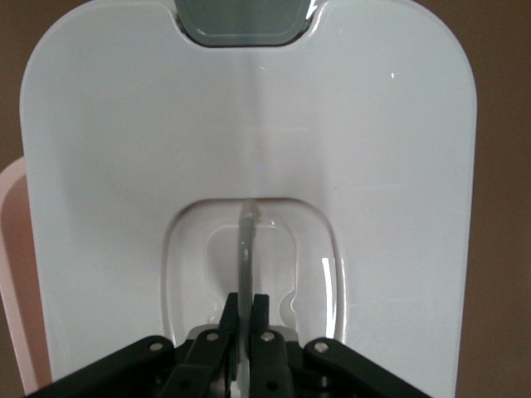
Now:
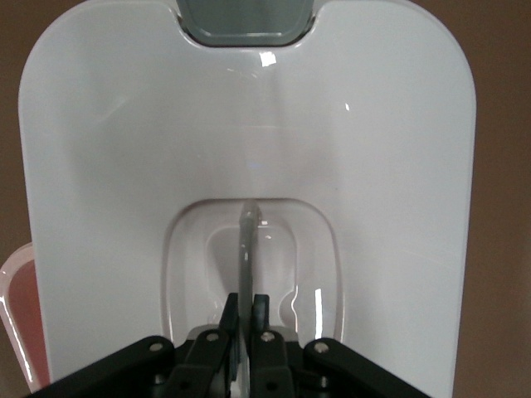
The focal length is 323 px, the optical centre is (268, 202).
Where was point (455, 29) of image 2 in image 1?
out of view
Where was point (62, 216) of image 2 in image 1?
[108, 40]
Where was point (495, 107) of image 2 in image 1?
[504, 74]
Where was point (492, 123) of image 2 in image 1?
[500, 90]
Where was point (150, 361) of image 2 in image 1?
on the gripper
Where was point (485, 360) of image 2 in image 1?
[493, 338]
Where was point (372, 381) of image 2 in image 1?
on the gripper
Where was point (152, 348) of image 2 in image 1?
on the gripper
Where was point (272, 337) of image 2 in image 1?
on the gripper
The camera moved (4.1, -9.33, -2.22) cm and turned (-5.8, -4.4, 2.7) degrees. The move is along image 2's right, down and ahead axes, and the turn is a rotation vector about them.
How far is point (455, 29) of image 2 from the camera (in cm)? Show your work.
In image 1: out of view, so can't triangulate
Depth ≈ 33.9 cm
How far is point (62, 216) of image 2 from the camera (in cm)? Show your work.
In image 1: (108, 40)
Lens distortion: small
Corrected for the turn = (108, 40) rotated by (5.8, 4.4, -2.7) degrees = (122, 11)
Shift in y = 11 - 216 = -205 px
Pixels from centre = 11 - 202 = -191 px
Depth = (focal length · move down - pixels from centre · move ahead) / shift = (323 · (-9.33) - (-191) · (-2.22)) / (-205) = (-3013.59 - 424.02) / (-205) = -3437.61 / (-205) = 16.8 cm
